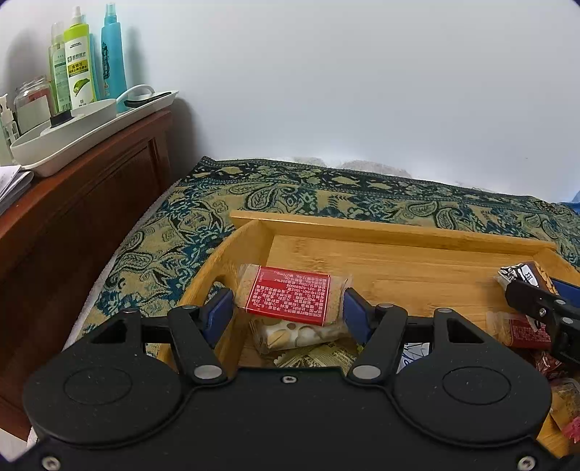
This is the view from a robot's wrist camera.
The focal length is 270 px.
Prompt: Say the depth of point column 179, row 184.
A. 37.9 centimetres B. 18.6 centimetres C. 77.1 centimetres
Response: A

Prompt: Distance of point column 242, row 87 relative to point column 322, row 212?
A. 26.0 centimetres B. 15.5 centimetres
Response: A

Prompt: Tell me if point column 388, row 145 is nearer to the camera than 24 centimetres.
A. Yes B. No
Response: B

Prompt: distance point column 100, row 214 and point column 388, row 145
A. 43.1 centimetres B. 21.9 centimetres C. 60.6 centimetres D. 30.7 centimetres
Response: A

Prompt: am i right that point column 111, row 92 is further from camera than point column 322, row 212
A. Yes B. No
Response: A

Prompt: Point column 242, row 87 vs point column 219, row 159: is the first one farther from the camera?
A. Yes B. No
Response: B

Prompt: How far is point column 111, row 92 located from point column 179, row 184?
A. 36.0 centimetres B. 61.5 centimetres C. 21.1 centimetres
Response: C

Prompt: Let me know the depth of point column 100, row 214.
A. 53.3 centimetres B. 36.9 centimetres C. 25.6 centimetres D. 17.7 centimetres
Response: C

